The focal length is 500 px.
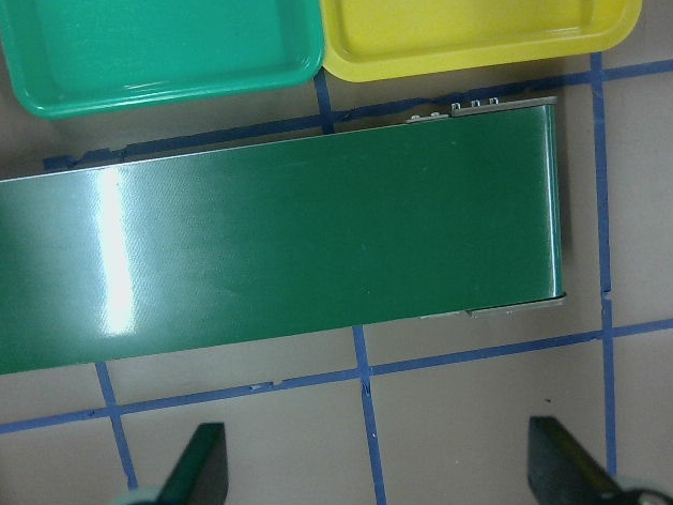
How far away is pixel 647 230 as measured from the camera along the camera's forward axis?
458 mm

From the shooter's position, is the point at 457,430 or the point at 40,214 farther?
the point at 457,430

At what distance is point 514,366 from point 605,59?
28.9 centimetres

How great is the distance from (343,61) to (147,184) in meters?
0.179

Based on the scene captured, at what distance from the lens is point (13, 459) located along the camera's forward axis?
1.615 ft

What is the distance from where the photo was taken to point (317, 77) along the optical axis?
0.422 meters

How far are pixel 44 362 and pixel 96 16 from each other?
28.2cm

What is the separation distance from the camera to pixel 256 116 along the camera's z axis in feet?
1.405

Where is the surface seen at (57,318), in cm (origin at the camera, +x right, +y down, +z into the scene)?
(-21.8, 5.1, 38.8)

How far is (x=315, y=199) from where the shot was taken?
374 mm

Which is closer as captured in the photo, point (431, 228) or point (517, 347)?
point (431, 228)

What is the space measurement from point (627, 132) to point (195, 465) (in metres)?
0.460

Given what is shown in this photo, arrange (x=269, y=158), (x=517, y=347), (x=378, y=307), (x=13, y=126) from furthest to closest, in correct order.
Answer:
(x=517, y=347)
(x=13, y=126)
(x=378, y=307)
(x=269, y=158)

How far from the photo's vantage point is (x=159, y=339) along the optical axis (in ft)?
1.290

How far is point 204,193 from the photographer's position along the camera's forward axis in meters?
0.372

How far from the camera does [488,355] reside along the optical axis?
481 millimetres

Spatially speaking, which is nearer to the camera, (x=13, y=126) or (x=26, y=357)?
(x=26, y=357)

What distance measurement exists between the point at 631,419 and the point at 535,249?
253 mm

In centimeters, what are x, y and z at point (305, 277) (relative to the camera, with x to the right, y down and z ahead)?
(-2.4, 2.0, 38.6)

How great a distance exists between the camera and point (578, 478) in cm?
11.4

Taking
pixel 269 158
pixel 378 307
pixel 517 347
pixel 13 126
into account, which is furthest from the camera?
pixel 517 347

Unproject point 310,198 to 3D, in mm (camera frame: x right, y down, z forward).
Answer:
(-19, -41, 374)

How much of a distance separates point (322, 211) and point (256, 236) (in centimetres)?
5.4
